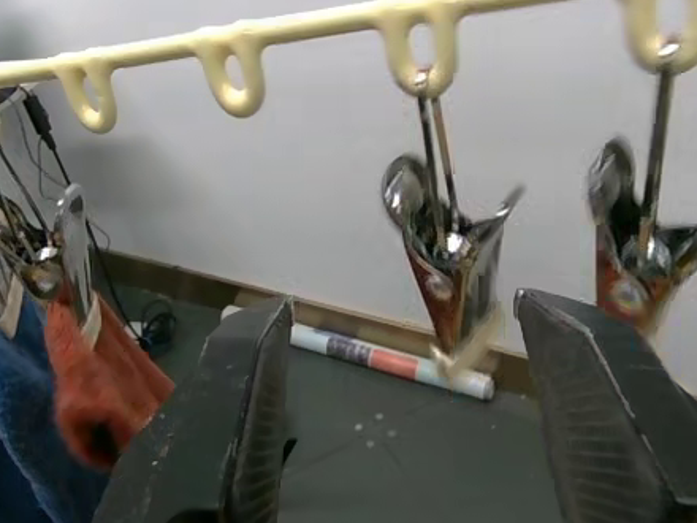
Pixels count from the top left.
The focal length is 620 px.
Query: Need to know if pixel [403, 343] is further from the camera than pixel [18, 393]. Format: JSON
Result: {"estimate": true}
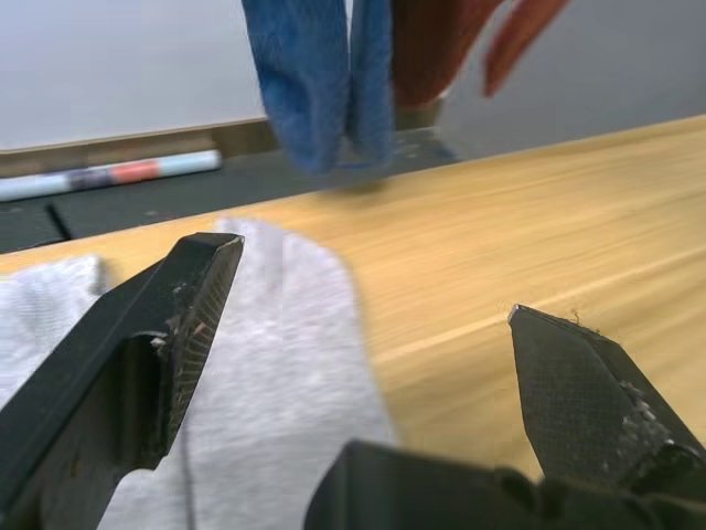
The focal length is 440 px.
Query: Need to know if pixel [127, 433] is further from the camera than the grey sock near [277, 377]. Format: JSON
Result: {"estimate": false}
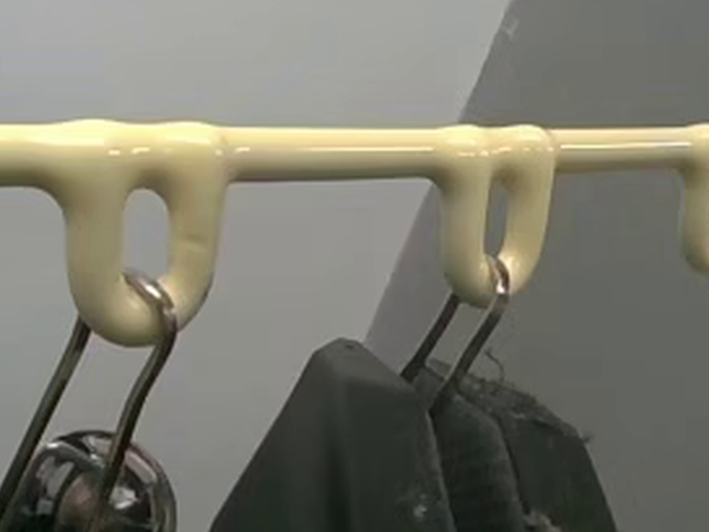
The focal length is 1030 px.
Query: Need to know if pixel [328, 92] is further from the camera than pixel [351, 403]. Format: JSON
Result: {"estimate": true}
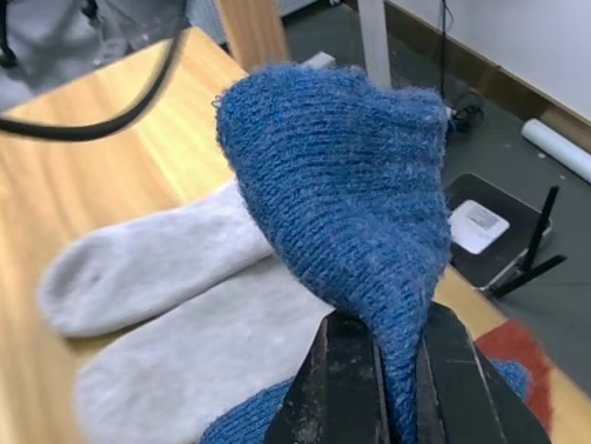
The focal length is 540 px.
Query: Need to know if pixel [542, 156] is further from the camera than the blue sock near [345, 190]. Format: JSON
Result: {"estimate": true}
